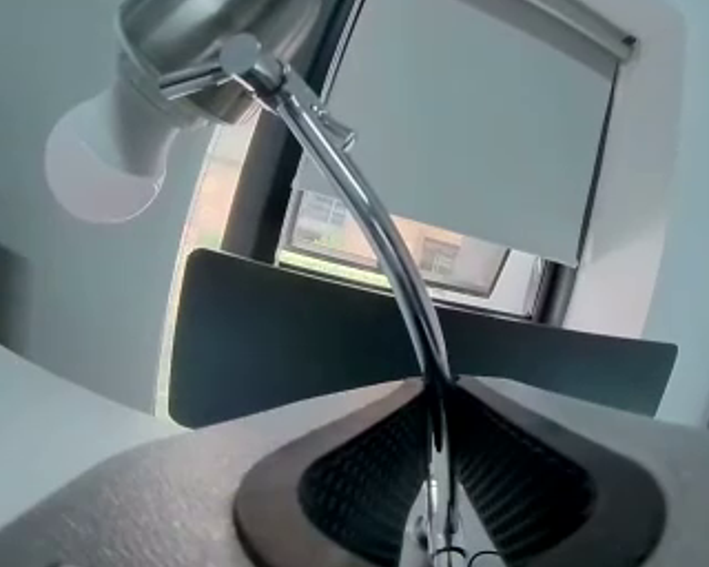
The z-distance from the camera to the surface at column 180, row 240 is 57.0 centimeters.
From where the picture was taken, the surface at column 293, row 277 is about 38.6 centimeters away.
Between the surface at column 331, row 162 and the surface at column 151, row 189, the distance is 8.5 centimeters.
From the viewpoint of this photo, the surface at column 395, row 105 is 62.6 centimeters away.
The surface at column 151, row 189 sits 13.4 centimeters from the camera.
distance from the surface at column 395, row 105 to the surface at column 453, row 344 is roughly 49.6 centimeters
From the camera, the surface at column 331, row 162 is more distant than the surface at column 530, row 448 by 2.8 centimeters.
